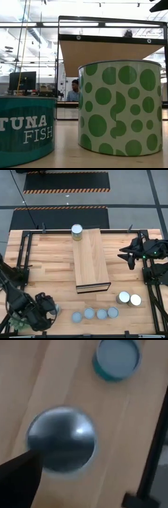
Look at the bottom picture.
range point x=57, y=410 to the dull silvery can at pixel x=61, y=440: 0.03 m
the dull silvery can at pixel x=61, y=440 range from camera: 0.17 m
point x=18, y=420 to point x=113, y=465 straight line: 0.15 m
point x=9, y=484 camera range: 0.07 m
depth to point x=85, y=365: 0.28 m
